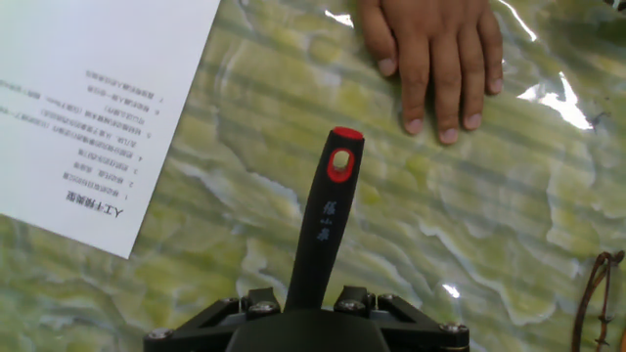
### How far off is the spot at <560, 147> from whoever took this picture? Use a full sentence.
The camera is separated from the spot at <560, 147> by 0.390 metres.

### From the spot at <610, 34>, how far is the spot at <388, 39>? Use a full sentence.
Measured in 3D, the distance from the spot at <610, 34> to the spot at <388, 39> is 0.200 metres.

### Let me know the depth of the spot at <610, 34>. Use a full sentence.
The distance between the lens and the spot at <610, 34> is 0.388 metres.

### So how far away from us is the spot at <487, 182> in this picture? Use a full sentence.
In this image, the depth of the spot at <487, 182> is roughly 0.390 metres.

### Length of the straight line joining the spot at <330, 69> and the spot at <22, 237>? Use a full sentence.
The actual distance between the spot at <330, 69> and the spot at <22, 237> is close to 0.303 metres.

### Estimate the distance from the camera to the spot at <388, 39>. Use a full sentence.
From the viewpoint of this photo, the spot at <388, 39> is 0.364 metres away.

